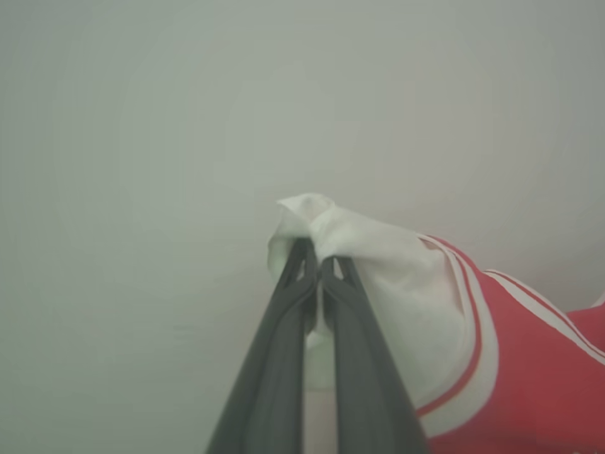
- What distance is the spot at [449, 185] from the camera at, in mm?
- Roughly 256 millimeters from the viewpoint.
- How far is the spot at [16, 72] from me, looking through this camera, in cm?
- About 22.4 centimeters from the camera.
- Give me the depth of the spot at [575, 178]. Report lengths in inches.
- About 10.1 inches.
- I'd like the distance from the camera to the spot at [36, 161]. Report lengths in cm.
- 24.3 centimeters.
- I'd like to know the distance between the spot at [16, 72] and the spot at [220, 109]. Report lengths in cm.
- Around 14.6 centimeters, point to point.
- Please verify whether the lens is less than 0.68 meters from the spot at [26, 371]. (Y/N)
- Y
